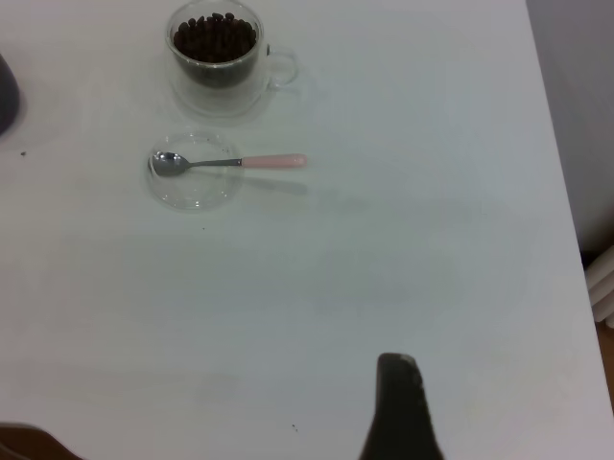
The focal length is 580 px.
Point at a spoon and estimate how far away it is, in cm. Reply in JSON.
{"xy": [169, 163], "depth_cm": 54.2}
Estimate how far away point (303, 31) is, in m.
0.634
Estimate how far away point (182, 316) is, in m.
0.475
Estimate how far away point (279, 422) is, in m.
0.441
